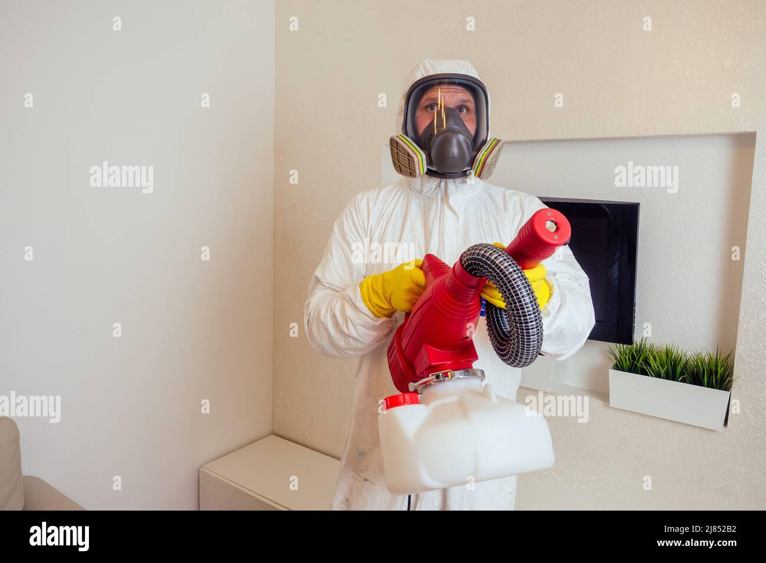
What depth would a depth sensor at the camera report for the black flexible hose, in meters?
1.18 m.
What depth would a depth sensor at the camera report for the red nozzle, in meters?
1.16 m.
What depth would a depth sensor at the camera report for the yellow rubber glove located at x=534, y=281, in meters?
1.40 m.
What depth would a depth sensor at the camera report for the spot at x=39, y=198, in meters?
2.16 m.
